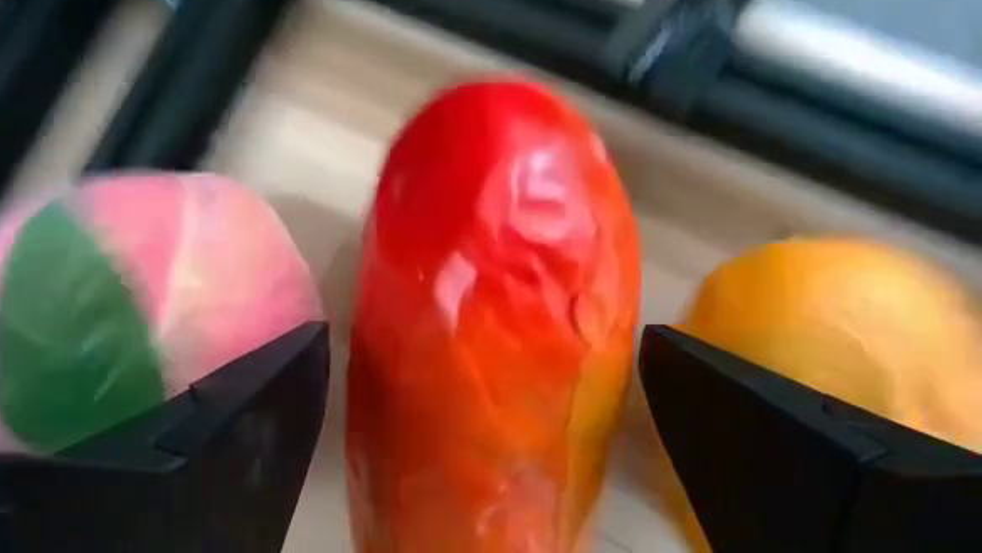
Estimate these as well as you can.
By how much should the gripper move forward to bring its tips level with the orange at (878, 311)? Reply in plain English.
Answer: To be level with the orange at (878, 311), the gripper must still advance 0.5 centimetres.
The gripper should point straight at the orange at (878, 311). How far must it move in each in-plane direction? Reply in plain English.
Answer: The alignment correction needed for the orange at (878, 311) in the tool frame is 8.0 centimetres to the right and 0.6 centimetres up.
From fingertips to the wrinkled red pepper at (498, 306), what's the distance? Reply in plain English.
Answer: Straight-line range from the fingertips to the wrinkled red pepper at (498, 306): 1.5 centimetres.
